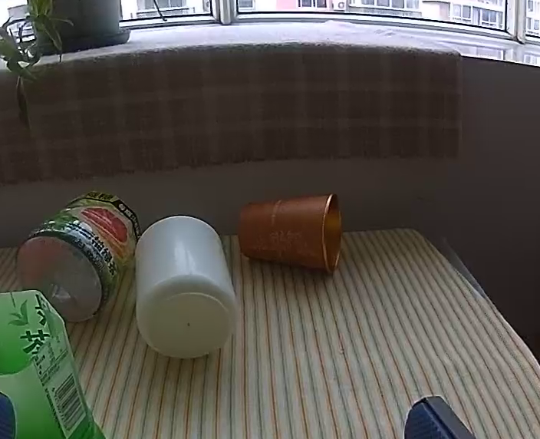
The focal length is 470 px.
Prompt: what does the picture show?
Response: A few containers, mostly lying on their sides, on a striped surface beside a window.

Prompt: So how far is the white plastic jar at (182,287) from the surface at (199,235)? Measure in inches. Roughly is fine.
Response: 3 inches

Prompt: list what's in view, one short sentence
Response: There's a green package, a labelled can, a white container, a copper-coloured cup, a potted plant and a window.

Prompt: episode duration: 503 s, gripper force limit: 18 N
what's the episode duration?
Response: 503 s

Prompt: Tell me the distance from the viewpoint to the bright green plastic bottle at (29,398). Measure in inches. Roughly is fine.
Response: 6 inches

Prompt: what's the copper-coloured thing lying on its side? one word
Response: Cup

